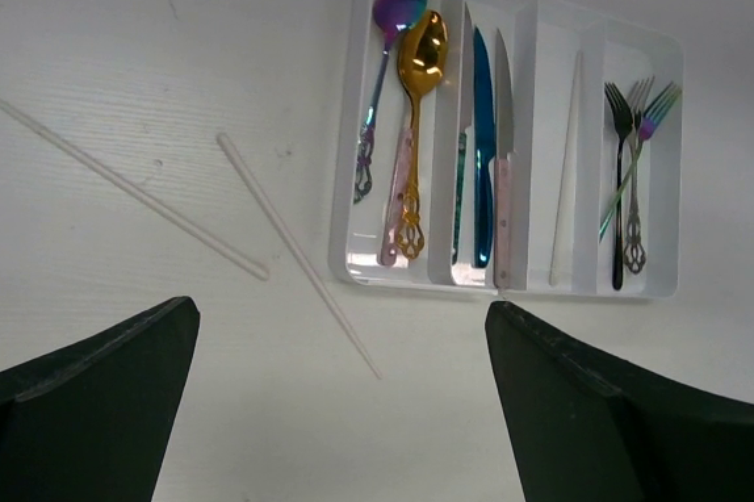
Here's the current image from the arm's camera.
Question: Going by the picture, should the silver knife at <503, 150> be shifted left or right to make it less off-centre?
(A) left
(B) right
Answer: A

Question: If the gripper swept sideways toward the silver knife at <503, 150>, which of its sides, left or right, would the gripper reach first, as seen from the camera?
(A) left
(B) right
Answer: A

